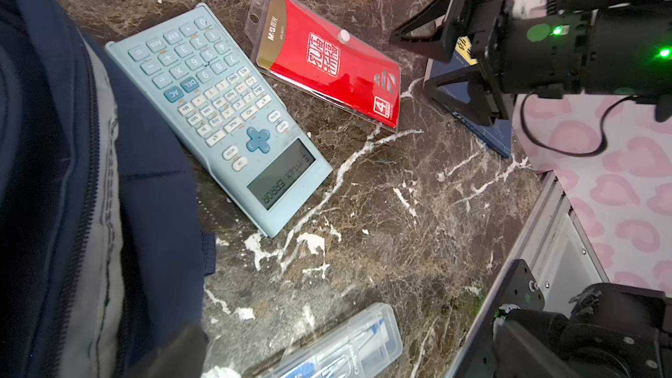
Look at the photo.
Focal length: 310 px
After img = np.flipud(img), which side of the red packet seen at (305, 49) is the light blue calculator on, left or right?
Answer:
Left.
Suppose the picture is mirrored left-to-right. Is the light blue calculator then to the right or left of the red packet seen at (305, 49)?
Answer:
Right.
